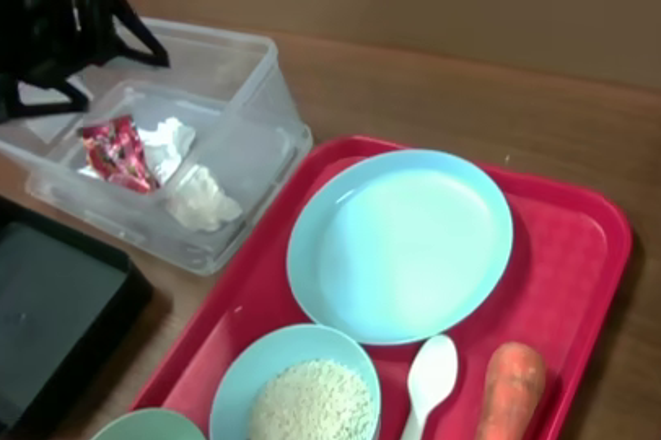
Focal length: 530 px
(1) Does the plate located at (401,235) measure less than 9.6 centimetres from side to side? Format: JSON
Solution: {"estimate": false}
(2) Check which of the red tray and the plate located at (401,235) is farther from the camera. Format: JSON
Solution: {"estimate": "plate"}
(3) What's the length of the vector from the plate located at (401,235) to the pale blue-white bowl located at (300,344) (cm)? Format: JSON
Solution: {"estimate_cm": 12.9}
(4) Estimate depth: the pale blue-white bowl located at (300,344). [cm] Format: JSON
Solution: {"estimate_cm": 38.4}
